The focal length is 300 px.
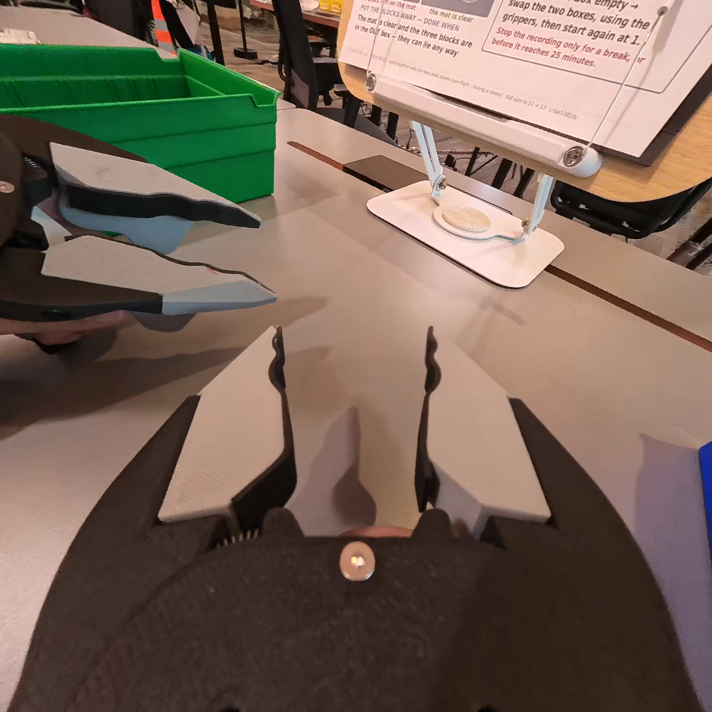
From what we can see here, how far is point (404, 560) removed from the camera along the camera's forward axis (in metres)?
0.05

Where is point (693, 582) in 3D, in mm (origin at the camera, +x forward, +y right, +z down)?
(161, 182, 122)

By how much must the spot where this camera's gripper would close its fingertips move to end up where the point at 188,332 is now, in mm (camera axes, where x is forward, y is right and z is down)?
(75, -127, -3)

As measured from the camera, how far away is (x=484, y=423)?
0.268ft

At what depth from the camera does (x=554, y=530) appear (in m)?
0.06

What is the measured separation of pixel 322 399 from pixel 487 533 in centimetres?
15.3

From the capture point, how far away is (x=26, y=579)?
131 millimetres

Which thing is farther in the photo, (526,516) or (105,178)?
(105,178)

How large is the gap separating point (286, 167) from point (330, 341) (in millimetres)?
349

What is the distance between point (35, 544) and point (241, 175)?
1.157 ft

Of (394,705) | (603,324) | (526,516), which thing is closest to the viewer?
(394,705)

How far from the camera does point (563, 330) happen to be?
28.3cm

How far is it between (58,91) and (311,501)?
509mm

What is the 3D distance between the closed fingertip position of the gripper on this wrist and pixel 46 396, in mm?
196

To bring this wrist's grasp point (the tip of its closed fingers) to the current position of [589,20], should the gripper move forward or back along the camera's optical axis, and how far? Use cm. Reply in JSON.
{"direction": "forward", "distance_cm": 3.8}

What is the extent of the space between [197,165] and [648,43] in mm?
354

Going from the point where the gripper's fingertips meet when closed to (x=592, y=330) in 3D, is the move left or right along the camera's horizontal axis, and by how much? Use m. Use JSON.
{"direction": "right", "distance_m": 0.228}

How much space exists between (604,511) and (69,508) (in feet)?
0.71

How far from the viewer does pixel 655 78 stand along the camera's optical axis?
0.594 feet

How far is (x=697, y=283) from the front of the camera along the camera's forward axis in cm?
37.2

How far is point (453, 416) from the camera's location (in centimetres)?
8.4

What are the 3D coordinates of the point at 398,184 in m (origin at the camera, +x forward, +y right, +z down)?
(0.453, 0.064, -0.260)

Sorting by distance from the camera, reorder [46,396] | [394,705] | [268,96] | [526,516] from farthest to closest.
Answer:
[268,96] > [46,396] > [526,516] > [394,705]

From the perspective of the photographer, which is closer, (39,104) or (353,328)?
(353,328)

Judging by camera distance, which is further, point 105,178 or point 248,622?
point 105,178

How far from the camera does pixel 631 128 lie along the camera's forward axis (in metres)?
0.19

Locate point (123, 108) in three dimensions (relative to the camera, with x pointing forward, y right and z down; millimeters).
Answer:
(233, -181, -193)
